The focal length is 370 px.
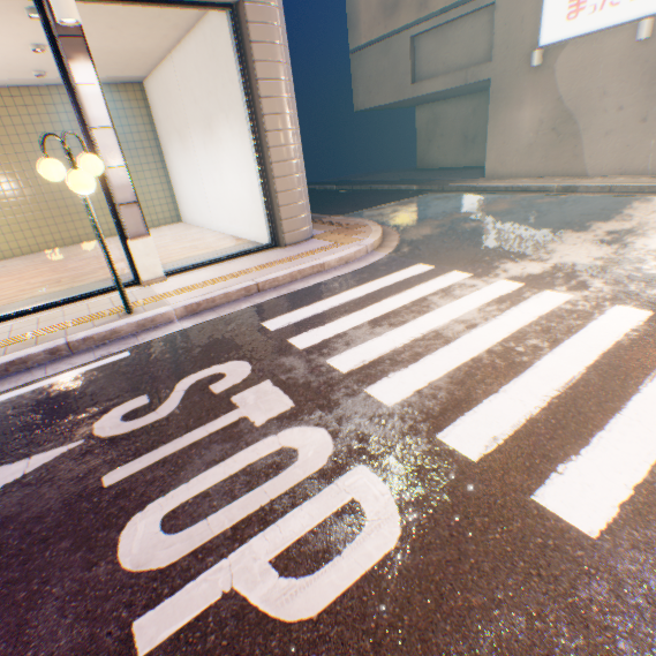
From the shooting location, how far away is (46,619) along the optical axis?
1.92m

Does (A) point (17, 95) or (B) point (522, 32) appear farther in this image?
(B) point (522, 32)

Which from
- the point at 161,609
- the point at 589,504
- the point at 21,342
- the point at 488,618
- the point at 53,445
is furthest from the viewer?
the point at 21,342

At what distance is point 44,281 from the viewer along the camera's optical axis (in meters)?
8.03

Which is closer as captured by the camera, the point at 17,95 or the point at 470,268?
the point at 470,268

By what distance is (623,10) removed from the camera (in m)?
9.74

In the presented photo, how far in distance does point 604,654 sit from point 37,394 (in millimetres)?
5095

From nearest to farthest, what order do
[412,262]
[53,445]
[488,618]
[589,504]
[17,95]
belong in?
[488,618] < [589,504] < [53,445] < [412,262] < [17,95]

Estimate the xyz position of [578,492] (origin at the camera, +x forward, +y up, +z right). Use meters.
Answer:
(2.24, -1.00, 1.51)

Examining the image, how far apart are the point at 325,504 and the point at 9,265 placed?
12369 mm

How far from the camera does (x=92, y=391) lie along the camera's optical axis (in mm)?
3980

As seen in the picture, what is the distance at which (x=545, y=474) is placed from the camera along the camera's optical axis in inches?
93.9

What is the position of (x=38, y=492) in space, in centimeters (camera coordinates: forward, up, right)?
(274, -124, -218)

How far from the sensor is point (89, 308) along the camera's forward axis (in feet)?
19.4

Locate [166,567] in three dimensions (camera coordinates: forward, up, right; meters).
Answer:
(2.11, -1.39, -0.93)

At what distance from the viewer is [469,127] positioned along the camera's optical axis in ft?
62.0

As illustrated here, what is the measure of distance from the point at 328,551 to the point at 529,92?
595 inches

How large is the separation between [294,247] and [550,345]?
219 inches

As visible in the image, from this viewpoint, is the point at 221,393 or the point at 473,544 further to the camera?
the point at 221,393

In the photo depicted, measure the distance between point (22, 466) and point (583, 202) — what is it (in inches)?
471

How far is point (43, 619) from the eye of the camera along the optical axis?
1925 millimetres

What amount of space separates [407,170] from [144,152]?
16.0 meters

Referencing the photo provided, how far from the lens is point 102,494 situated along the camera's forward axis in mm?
2659
